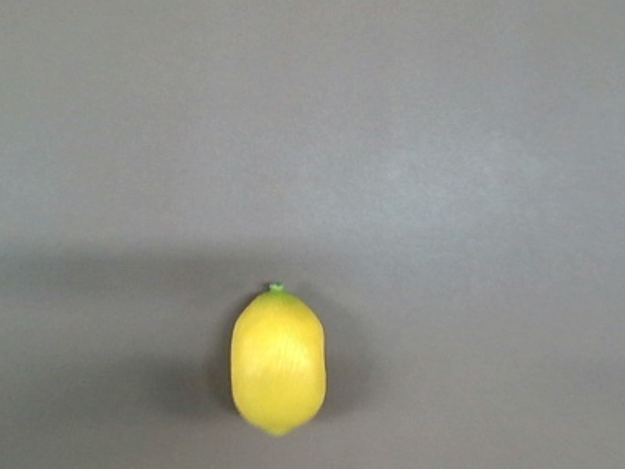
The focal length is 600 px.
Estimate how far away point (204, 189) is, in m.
0.39
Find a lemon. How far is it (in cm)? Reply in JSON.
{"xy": [278, 333], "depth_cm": 35.2}
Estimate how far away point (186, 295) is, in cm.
39.4
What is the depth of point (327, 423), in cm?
40.8
